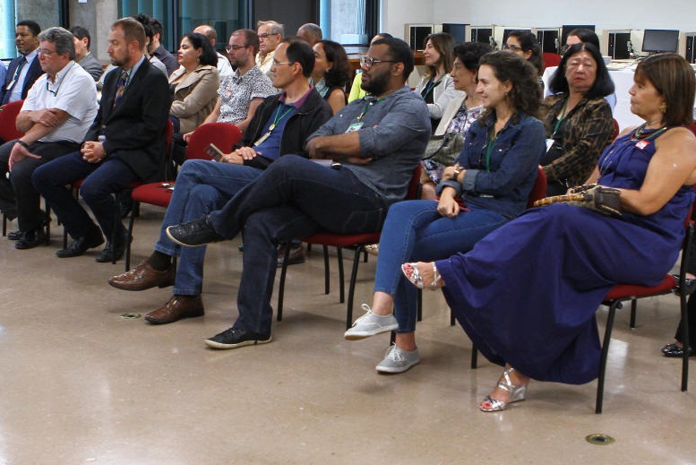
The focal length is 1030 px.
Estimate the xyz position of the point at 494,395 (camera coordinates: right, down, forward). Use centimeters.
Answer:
(51, 57, 366)

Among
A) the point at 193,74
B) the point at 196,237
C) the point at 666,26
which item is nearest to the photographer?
the point at 196,237

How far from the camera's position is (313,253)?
20.0 ft

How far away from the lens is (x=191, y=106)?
22.1ft

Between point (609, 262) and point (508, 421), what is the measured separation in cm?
64

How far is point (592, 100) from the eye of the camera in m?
4.84

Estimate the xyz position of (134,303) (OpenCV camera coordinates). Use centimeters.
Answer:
(-102, 34, 490)

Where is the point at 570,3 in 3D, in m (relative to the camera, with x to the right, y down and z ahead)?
(3.59, -3.71, 16.58)

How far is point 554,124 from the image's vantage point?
5.01 meters

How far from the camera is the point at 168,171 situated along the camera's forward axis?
6.41 meters

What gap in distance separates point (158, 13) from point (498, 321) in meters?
11.0

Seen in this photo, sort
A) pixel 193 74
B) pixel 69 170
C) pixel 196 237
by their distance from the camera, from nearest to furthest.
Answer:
1. pixel 196 237
2. pixel 69 170
3. pixel 193 74

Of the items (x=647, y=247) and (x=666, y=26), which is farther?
(x=666, y=26)

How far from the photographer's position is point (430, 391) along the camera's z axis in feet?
12.5

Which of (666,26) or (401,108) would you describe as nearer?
(401,108)

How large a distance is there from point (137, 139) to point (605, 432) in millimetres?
2995

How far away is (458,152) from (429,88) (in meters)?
1.54

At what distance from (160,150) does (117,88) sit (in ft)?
1.41

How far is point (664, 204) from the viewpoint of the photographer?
363cm

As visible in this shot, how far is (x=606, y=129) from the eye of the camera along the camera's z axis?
4.77 m

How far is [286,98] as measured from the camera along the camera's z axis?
16.4 feet

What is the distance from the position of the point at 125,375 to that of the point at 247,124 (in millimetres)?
2166
